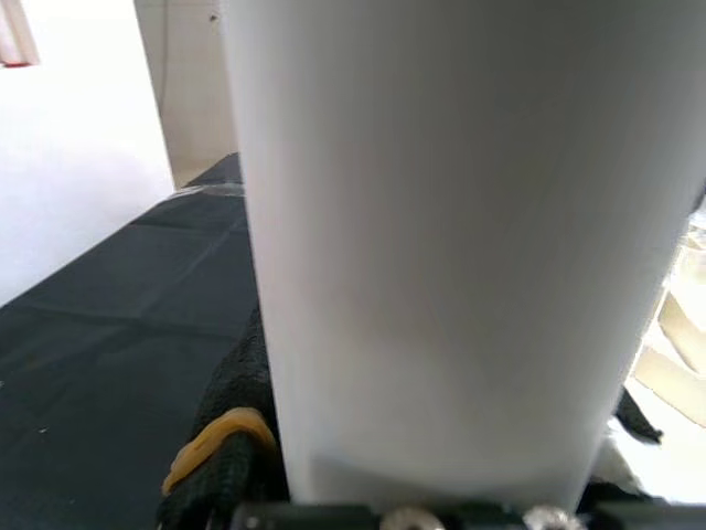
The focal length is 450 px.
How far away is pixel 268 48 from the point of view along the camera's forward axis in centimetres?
4.3

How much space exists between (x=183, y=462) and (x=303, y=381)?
0.074 feet

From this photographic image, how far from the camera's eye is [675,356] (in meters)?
0.323

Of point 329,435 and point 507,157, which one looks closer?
point 507,157

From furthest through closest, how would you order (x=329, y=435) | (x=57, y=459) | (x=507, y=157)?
1. (x=57, y=459)
2. (x=329, y=435)
3. (x=507, y=157)

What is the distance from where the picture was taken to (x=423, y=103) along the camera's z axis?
0.131 feet

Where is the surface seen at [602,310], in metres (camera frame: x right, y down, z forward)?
(0.028, 0.005, 0.050)

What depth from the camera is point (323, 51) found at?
0.135ft

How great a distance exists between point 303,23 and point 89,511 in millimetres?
307

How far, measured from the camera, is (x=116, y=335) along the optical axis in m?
0.380

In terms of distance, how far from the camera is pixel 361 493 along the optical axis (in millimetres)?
64

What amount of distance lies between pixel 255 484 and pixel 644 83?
6.7 cm

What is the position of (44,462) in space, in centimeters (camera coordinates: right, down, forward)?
(-19.7, 12.7, 28.0)

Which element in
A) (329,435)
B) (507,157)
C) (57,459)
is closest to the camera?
(507,157)

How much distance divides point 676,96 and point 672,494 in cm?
5.6

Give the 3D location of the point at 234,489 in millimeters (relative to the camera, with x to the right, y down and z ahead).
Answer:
(-17, 32, 61)

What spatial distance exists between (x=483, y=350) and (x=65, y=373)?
1.264 feet

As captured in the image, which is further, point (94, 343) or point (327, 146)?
point (94, 343)

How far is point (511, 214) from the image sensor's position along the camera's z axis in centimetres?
4.4

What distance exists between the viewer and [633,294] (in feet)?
0.166

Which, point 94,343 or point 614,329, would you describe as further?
point 94,343

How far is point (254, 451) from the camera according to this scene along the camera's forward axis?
0.064m
